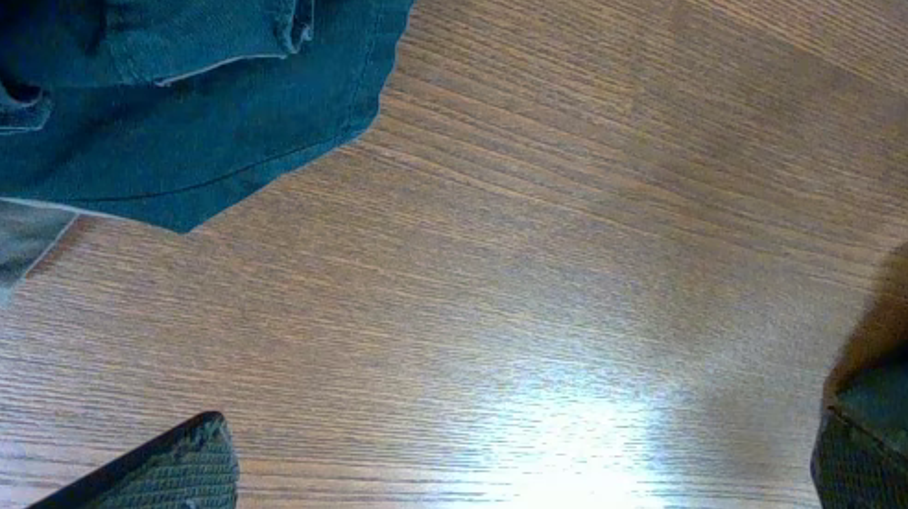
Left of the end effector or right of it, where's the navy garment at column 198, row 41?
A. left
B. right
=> A.
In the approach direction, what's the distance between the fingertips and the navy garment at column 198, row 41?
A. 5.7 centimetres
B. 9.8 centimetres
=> A.
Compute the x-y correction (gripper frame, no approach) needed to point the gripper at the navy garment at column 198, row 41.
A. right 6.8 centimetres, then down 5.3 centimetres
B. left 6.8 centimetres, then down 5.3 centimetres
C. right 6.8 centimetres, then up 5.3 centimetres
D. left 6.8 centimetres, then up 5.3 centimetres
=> D.
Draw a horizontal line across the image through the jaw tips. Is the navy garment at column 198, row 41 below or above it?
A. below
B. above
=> B.
